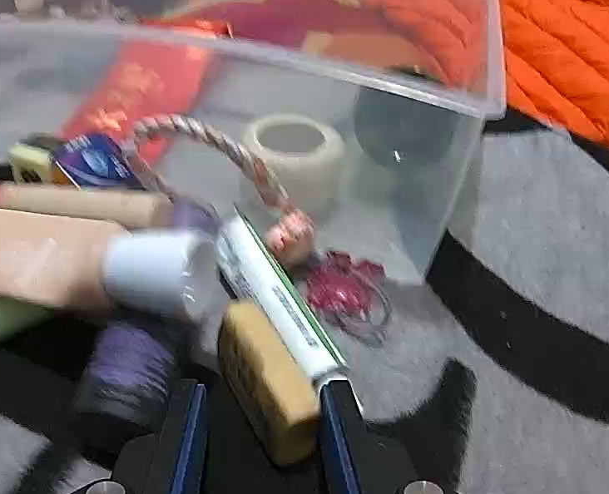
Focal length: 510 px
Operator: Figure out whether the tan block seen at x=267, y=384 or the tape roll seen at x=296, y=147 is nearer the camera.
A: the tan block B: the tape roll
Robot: A
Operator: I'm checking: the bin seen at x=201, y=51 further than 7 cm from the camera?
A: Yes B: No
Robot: A
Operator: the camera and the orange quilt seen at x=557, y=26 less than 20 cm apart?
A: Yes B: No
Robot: B
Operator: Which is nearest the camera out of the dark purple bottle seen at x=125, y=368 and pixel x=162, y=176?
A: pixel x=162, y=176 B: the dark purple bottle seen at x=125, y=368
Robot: B
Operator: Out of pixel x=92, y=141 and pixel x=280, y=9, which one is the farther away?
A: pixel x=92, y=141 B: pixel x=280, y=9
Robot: B
